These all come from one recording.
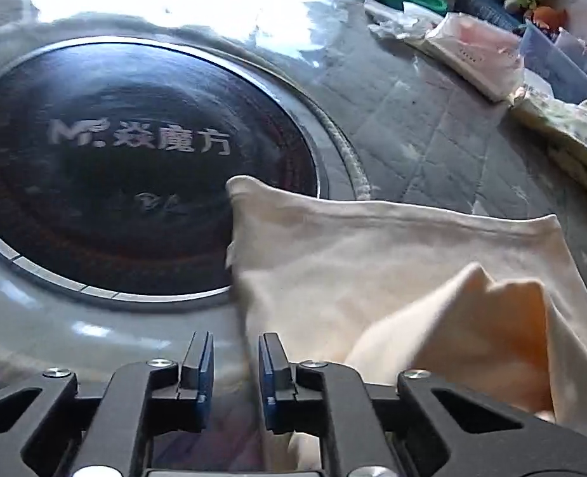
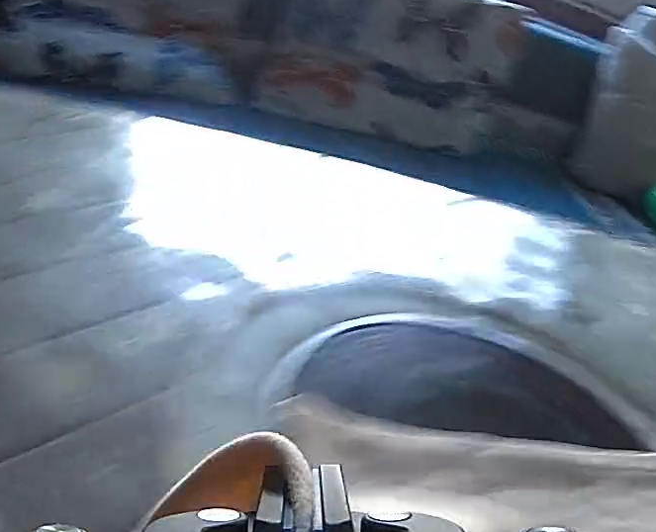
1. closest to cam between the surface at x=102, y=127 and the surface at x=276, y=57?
The surface at x=102, y=127
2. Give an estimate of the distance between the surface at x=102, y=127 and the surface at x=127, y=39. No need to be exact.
Roughly 47 in
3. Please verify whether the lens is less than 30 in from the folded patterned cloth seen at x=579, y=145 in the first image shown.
Yes
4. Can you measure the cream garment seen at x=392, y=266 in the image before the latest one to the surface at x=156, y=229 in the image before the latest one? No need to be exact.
Roughly 5 in
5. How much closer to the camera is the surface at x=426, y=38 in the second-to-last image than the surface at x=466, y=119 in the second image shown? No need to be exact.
53 in
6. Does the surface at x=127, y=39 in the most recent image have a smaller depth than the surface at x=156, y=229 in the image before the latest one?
No
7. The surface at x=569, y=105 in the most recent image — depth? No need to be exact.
Roughly 80 in
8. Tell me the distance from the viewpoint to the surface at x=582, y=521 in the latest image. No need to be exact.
Roughly 13 in
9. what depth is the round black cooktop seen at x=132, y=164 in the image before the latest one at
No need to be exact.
Roughly 10 in
